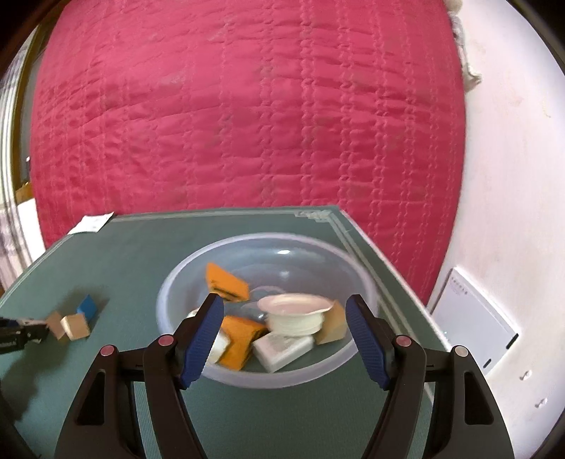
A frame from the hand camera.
How far would I have to move to get from the white flat box seen at (283, 347) to the white round cup seen at (295, 311) in a straight line in millimeters?
32 millimetres
in the picture how much farther away pixel (373, 280) is than pixel (170, 281)
(in millimeters)
64 millimetres
How far is the white round cup seen at (295, 311) from where the picture was taken in millimeters?
174 millimetres
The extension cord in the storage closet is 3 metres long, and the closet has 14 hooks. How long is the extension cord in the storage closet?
The extension cord is 3 metres long.
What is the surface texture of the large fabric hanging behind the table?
Crinkled and puckered
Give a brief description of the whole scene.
A pale round bowl holding orange, white and tan objects sits on a dark green table, with a few small blocks off to the left. A red cloth hangs behind the table and a white surface is on the right. Two black gripper fingers reach in from the bottom of the view.
Is it more than 99 millimetres from the camera to the white flat box seen at (283, 347)? (yes/no)
yes
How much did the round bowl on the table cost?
The photo doesn't show what the bowl cost, so I can't tell.
